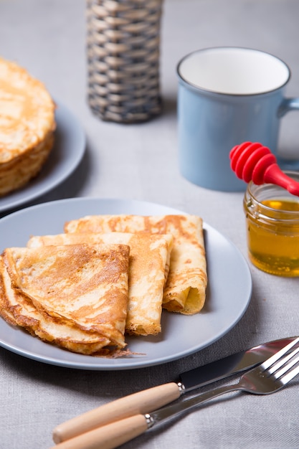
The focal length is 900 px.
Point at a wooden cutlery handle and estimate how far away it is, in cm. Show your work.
Pixel: (117, 411)
Opposite edges: (53, 435), (178, 388)
Size in pixels = sqrt((178 - 53)^2 + (435 - 388)^2) = 134 px
Physical size: about 8.2 cm
Distance = focal length * physical size / size in pixels = 900 * 8.2 / 134 = 55.1 cm
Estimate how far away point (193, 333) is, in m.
0.619
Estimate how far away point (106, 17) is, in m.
0.860
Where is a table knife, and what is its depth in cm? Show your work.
Pixel: (167, 391)
Opposite edges: (53, 436), (294, 337)
Size in pixels = sqrt((294 - 53)^2 + (436 - 337)^2) = 261 px
Physical size: about 16.5 cm
Distance = focal length * physical size / size in pixels = 900 * 16.5 / 261 = 56.9 cm
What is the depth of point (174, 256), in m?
0.681
